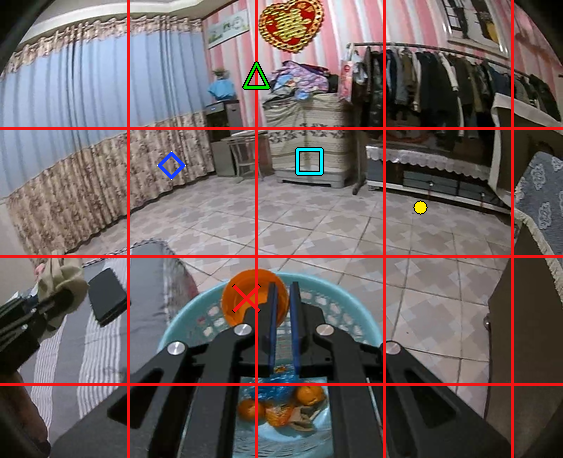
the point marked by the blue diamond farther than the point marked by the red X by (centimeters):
234
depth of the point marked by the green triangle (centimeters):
216
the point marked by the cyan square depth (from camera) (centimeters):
193
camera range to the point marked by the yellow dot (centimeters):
147
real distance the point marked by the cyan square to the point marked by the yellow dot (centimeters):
106
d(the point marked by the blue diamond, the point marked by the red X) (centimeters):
288
